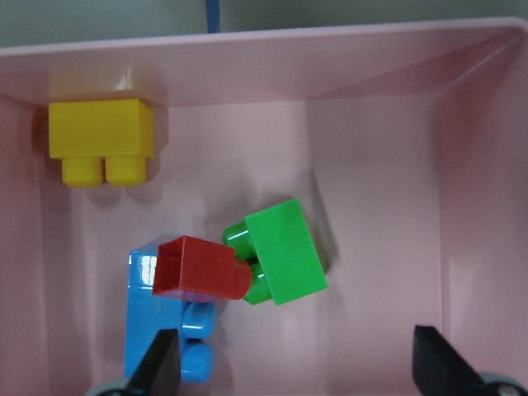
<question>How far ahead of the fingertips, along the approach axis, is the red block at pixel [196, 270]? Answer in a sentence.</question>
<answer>The along-axis distance from the fingertips to the red block at pixel [196, 270] works out to 2 in.</answer>
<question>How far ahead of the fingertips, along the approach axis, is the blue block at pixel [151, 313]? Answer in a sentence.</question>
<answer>The along-axis distance from the fingertips to the blue block at pixel [151, 313] works out to 4 in.</answer>
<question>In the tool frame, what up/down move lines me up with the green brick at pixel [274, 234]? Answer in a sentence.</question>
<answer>In the gripper's frame, the vertical correction needed to align with the green brick at pixel [274, 234] is 1 in up.</answer>
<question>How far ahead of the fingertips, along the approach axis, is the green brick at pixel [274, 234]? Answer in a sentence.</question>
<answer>The along-axis distance from the fingertips to the green brick at pixel [274, 234] works out to 4 in.</answer>
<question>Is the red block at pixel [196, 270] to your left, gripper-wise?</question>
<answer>yes</answer>
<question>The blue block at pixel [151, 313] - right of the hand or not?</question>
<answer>no</answer>
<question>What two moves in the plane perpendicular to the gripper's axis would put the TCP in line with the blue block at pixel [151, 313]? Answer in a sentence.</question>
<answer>To line the gripper up with the blue block at pixel [151, 313] in its own frame, it should move 4 in left and 1 in down.</answer>
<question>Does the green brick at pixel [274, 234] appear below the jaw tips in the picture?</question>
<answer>No.</answer>
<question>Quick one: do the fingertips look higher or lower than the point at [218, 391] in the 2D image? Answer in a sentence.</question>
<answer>In the 2D image, the fingertips appear higher than the point at [218, 391].</answer>
